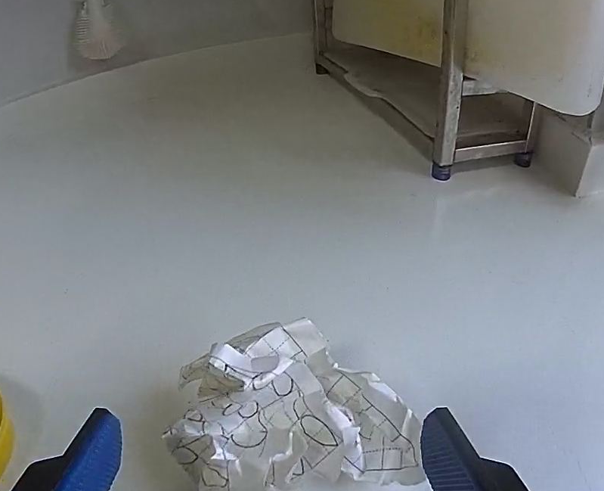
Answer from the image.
- Depth of point (159,217) from the viewer (inches)?
- It's roughly 10.3 inches from the lens.
- What is the distance between point (205,248) and point (26,432), measured point to point (inches)?
- Around 5.0 inches, point to point.
- Estimate how far from the lens point (278,49) is. Report lengths in inches.
- That's 16.6 inches.
- how far away is point (17,10) from the camera in this shot
Report lengths in inches.
- Somewhere near 12.5 inches.
